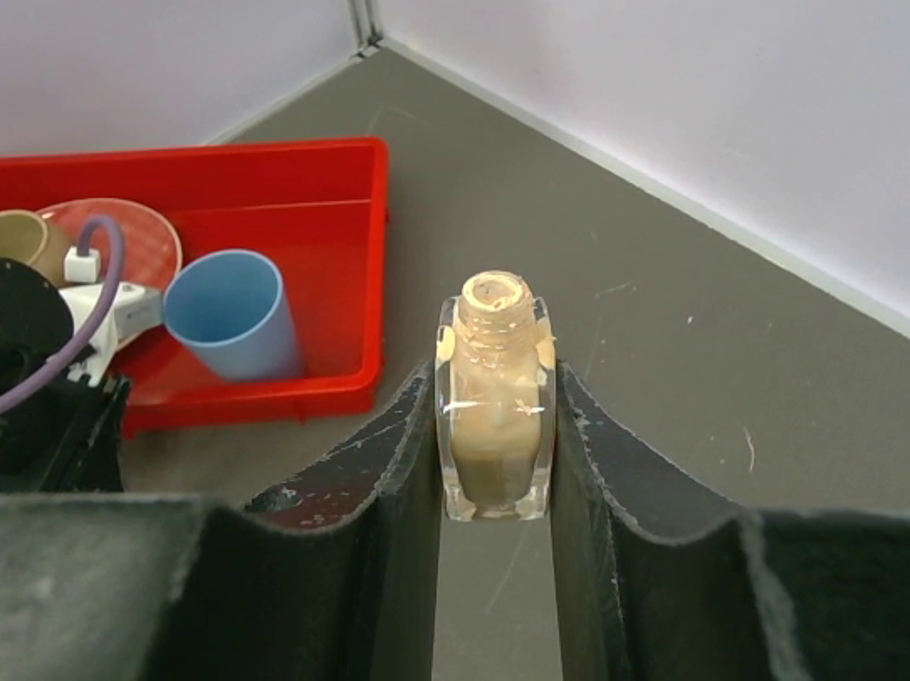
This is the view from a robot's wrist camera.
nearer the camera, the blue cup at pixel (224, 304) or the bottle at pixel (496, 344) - the bottle
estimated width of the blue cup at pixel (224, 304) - 83mm
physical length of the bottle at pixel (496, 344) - 45mm
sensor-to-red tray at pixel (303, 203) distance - 721mm
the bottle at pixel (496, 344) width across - 20mm
